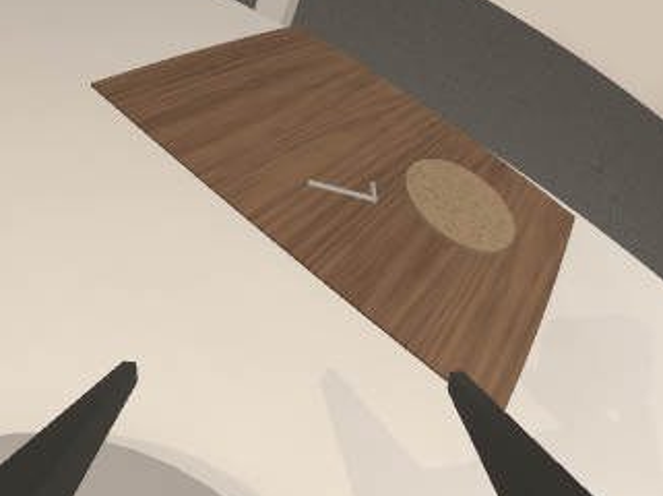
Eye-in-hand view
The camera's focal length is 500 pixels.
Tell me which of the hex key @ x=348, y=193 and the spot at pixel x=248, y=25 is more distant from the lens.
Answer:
The spot at pixel x=248, y=25.
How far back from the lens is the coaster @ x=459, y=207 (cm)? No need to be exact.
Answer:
38 cm.
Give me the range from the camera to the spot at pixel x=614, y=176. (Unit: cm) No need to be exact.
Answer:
233 cm.
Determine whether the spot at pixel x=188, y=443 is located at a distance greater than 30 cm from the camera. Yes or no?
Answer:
No.
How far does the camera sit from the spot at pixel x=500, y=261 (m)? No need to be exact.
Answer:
0.36 m.
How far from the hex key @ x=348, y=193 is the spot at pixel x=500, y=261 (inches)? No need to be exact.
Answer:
5 in.
